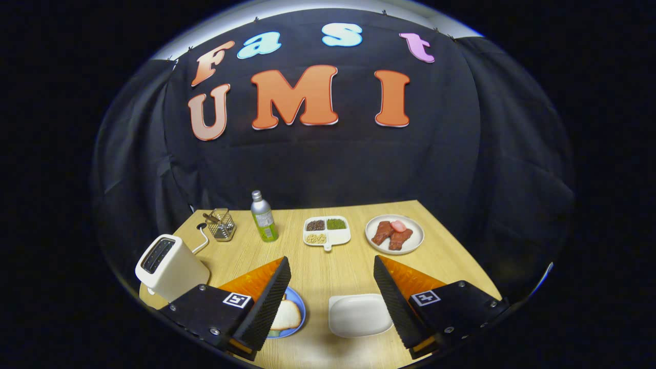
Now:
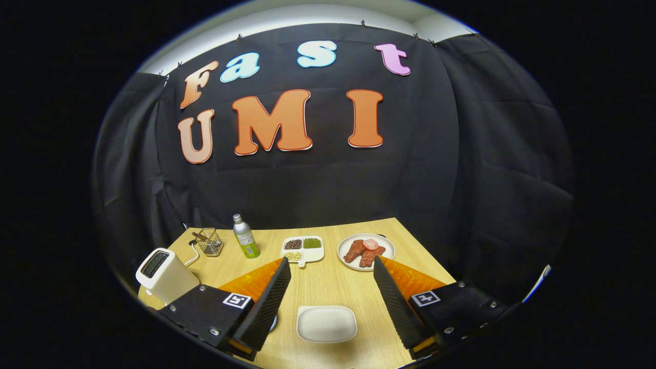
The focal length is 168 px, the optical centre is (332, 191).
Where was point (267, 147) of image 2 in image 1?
[289, 121]
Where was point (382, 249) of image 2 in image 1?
[410, 231]
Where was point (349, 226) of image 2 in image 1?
[373, 206]
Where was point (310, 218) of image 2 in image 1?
[331, 198]
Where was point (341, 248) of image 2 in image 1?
[368, 230]
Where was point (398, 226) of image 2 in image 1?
[421, 209]
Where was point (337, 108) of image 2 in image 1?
[364, 86]
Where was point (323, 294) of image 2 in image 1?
[354, 279]
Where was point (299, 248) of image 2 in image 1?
[323, 229]
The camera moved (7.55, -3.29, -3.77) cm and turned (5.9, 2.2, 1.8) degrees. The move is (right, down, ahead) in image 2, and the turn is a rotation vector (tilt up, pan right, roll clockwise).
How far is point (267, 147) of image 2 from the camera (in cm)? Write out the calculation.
Same point in image 1: (289, 121)
Lens distortion: too large to triangulate
Depth: about 67.9 cm
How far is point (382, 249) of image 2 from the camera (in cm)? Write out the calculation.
Same point in image 1: (410, 231)
Lens distortion: too large to triangulate
Depth: about 54.4 cm
